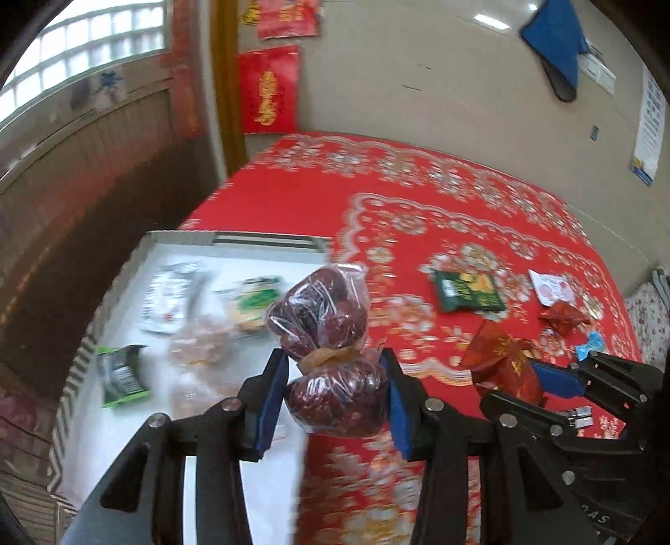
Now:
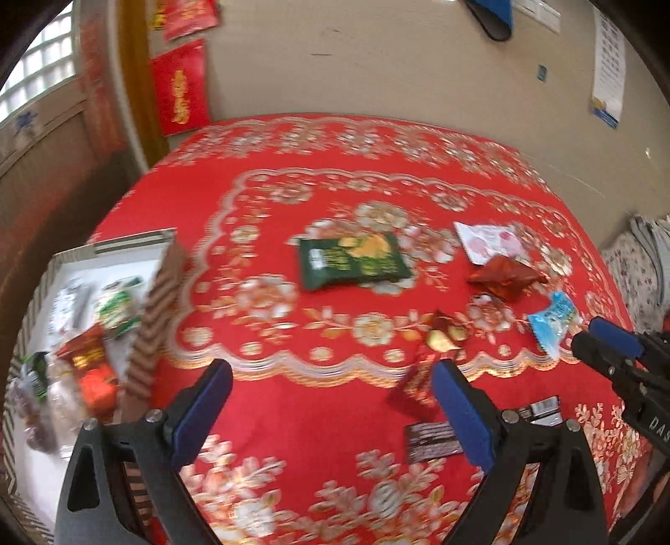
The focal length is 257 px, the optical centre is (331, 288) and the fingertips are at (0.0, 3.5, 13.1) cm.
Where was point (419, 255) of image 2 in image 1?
[508, 293]
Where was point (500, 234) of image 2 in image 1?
[559, 283]
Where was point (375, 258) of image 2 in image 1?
[485, 293]
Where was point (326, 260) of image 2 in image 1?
[456, 290]
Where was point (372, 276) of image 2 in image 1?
[485, 306]
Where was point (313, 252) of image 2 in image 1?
[445, 282]
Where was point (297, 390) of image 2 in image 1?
[444, 388]
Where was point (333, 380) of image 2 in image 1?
[466, 381]
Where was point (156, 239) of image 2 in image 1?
[305, 243]
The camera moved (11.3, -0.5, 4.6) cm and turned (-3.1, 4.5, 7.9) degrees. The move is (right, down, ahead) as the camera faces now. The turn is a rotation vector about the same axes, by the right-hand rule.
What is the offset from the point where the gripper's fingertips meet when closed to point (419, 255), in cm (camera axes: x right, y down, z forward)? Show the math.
In image 1: (508, 293)
Lens distortion: too large to triangulate
Depth ≈ 23.3 cm
Right of the camera ≈ 8.4 cm
Down from the camera ≈ -3.2 cm
From the fingertips = (right, down, depth) − fingertips = (8.4, -3.2, 23.3) − (0.0, 3.5, 13.1) = (8.4, -6.7, 10.2) cm
Between the fingers? no
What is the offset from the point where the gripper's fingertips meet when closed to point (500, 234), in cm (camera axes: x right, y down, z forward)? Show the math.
In image 1: (559, 283)
Lens distortion: too large to triangulate
Depth ≈ 23.1 cm
Right of the camera ≈ 18.4 cm
Down from the camera ≈ -5.9 cm
From the fingertips = (right, down, depth) − fingertips = (18.4, -5.9, 23.1) − (0.0, 3.5, 13.1) = (18.4, -9.4, 10.0) cm
Between the fingers? no
